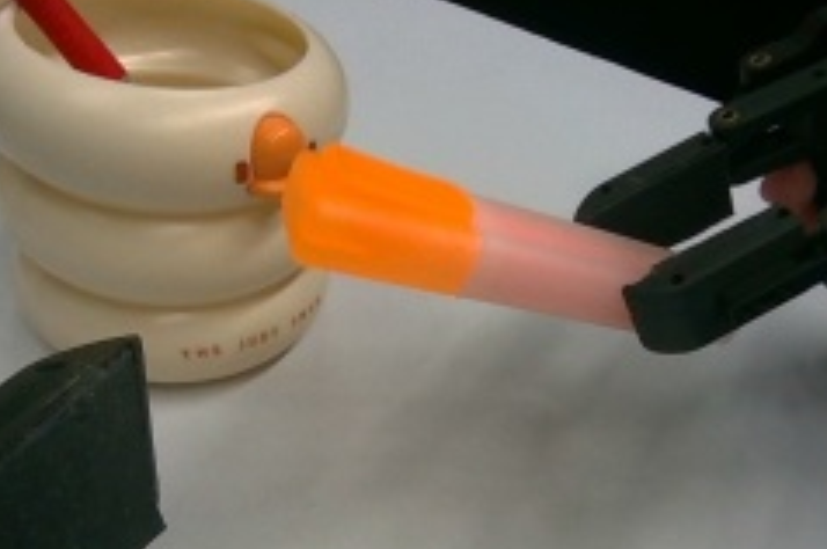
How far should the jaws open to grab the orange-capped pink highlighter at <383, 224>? about 22 millimetres
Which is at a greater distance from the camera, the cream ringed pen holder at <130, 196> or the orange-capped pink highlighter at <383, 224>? the cream ringed pen holder
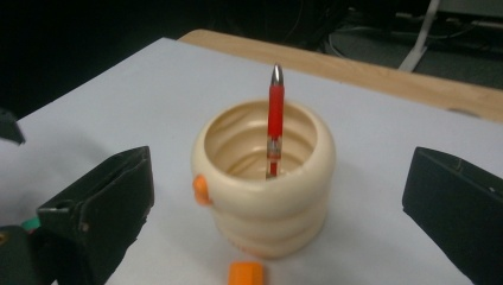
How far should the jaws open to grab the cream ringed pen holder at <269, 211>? about 87 millimetres
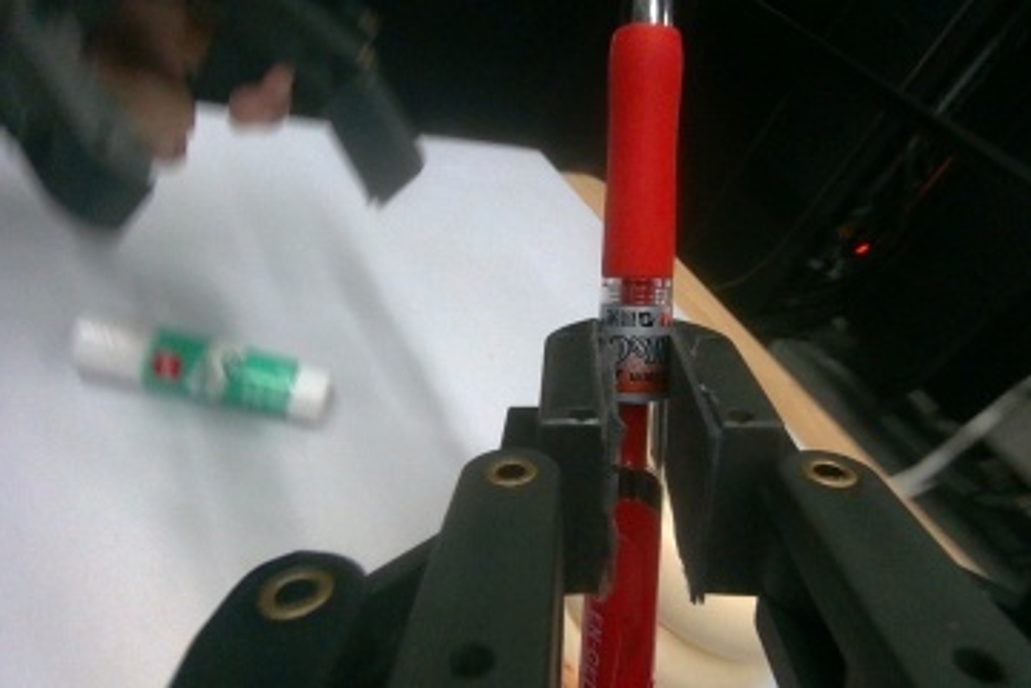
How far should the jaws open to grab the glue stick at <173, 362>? about 24 millimetres
